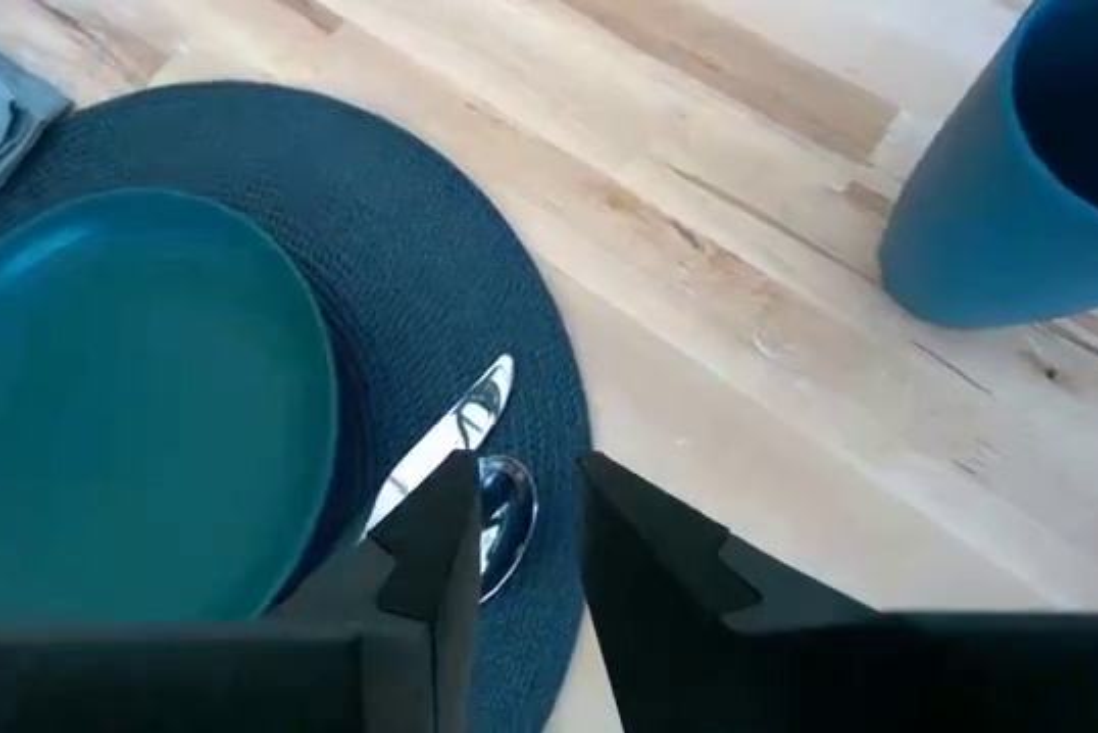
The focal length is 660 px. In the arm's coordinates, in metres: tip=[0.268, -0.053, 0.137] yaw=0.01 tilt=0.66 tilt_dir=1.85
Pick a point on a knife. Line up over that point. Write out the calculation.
Knife: at (441, 433)
Spot straight below the gripper: (574, 525)
Gap right in the picture ≈ -0.050 m
Gap up in the picture ≈ 0.034 m
Picture right, in the arm's axes = (cos(yaw), sin(yaw)) = (cos(0.01), sin(0.01)) = (1.000, 0.010)
Picture up, in the arm's axes = (-sin(yaw), cos(yaw)) = (-0.010, 1.000)
Move = gap right × picture right + gap up × picture up = -0.050 × (1.000, 0.010) + 0.034 × (-0.010, 1.000) = (-0.050, 0.034) m
Goal = tip + move = (0.268, -0.053) + (-0.050, 0.034) = (0.218, -0.019) m
Length of the move = √((-0.050)² + 0.034²) = 0.060 m
Lined up already (within 0.02 m)? 0.060 ≥ 0.02, so no
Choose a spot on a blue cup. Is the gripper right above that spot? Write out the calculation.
Blue cup: at (1025, 174)
Spot straight below the gripper: (574, 525)
Gap right in the picture ≈ 0.112 m
Gap up in the picture ≈ 0.073 m
Picture right, in the arm's axes = (cos(yaw), sin(yaw)) = (cos(0.01), sin(0.01)) = (1.000, 0.010)
Picture up, in the arm's axes = (-sin(yaw), cos(yaw)) = (-0.010, 1.000)
Move = gap right × picture right + gap up × picture up = 0.112 × (1.000, 0.010) + 0.073 × (-0.010, 1.000) = (0.111, 0.074) m
Goal = tip + move = (0.268, -0.053) + (0.111, 0.074) = (0.379, 0.021) m
Length of the move = √(0.111² + 0.074²) = 0.133 m
Lined up (within 0.02 m)? 0.133 ≥ 0.02, so no
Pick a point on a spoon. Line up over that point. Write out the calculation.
Spoon: at (498, 501)
Spot straight below the gripper: (574, 525)
Gap right in the picture ≈ -0.024 m
Gap up in the picture ≈ 0.006 m
Picture right, in the arm's axes = (cos(yaw), sin(yaw)) = (cos(0.01), sin(0.01)) = (1.000, 0.010)
Picture up, in the arm's axes = (-sin(yaw), cos(yaw)) = (-0.010, 1.000)
Move = gap right × picture right + gap up × picture up = -0.024 × (1.000, 0.010) + 0.006 × (-0.010, 1.000) = (-0.024, 0.006) m
Goal = tip + move = (0.268, -0.053) + (-0.024, 0.006) = (0.244, -0.047) m
Length of the move = √((-0.024)² + 0.006²) = 0.025 m
Lined up already (within 0.02 m)? 0.025 ≥ 0.02, so no
